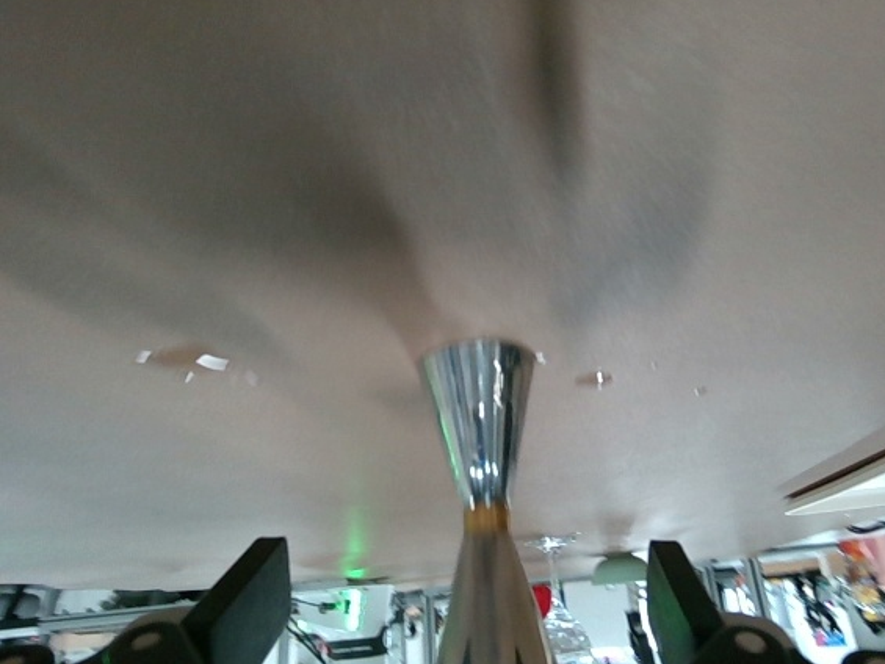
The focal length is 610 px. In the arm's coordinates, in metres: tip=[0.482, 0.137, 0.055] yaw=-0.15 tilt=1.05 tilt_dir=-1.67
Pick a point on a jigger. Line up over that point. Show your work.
Jigger: pixel (478, 418)
Where the gripper would land: (467, 576)
Offset right in the image ≈ 0.007 m
Offset up in the image ≈ -0.008 m (measured parallel to the ground, though from here the point appears above the landing spot)
Image right, in the arm's axes = (cos(yaw), sin(yaw)) = (cos(-0.15), sin(-0.15)) = (0.989, -0.149)
Image up, in the arm's axes = (-sin(yaw), cos(yaw)) = (0.149, 0.989)
Move = offset right · image right + offset up · image up = 0.007 · (0.989, -0.149) + (-0.008) · (0.149, 0.989) = (0.006, -0.009) m
Goal = tip + move = (0.482, 0.137) + (0.006, -0.009) = (0.488, 0.128) m
Length of the move = √(0.006² + (-0.009)²) = 0.011 m
Lined up already (within 0.02 m)? 0.011 < 0.02, so yes
